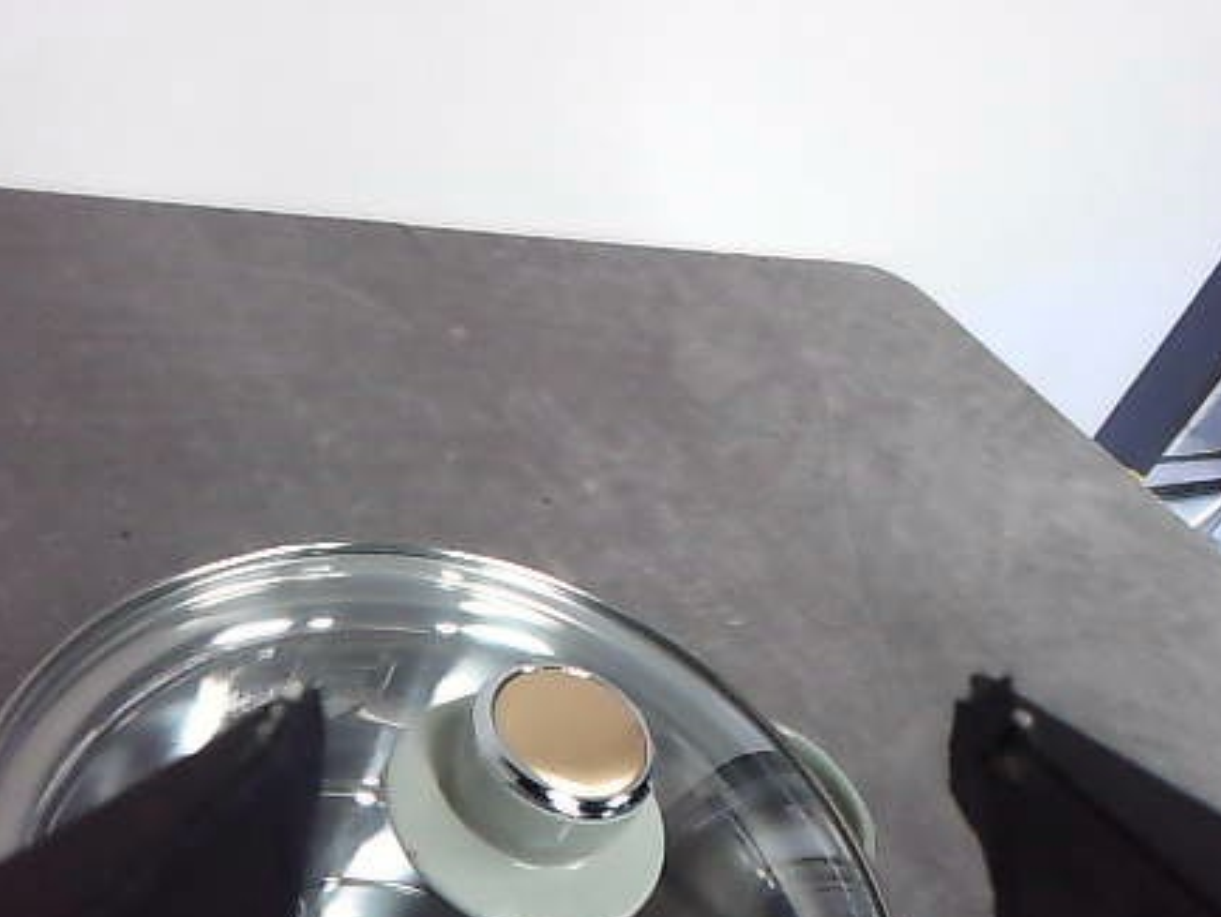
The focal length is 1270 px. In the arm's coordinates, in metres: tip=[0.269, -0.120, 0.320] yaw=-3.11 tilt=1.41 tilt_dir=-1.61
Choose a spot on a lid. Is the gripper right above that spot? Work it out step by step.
Lid: pixel (595, 915)
Spot straight below the gripper: below the image
Gap right in the image ≈ 0.041 m
Gap up in the image ≈ 0.093 m
Image right, in the arm's axes = (cos(yaw), sin(yaw)) = (cos(-3.11), sin(-3.11)) = (-1.000, -0.032)
Image up, in the arm's axes = (-sin(yaw), cos(yaw)) = (0.032, -1.000)
Move = gap right · image right + gap up · image up = 0.041 · (-1.000, -0.032) + 0.093 · (0.032, -1.000) = (-0.038, -0.094) m
New position = tip + move = (0.269, -0.120) + (-0.038, -0.094) = (0.231, -0.214) m
Distance to move = √((-0.038)² + (-0.094)²) = 0.101 m
Lined up (within 0.02 m)? 0.101 ≥ 0.02, so no
